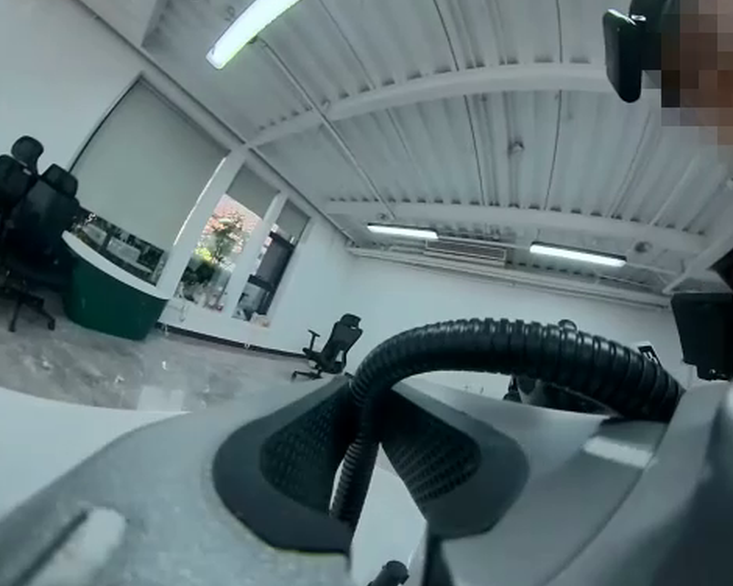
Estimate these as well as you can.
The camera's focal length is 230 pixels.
I'd like the distance from the camera to pixel x=456, y=295. A rough figure will do.
=> 4.0 m
How far off is pixel x=451, y=237 from whoever took this picture? A rough figure will do.
=> 3.3 m
Checking: how far is pixel x=219, y=304 from my camera right now? A rough figure will do.
=> 3.1 m
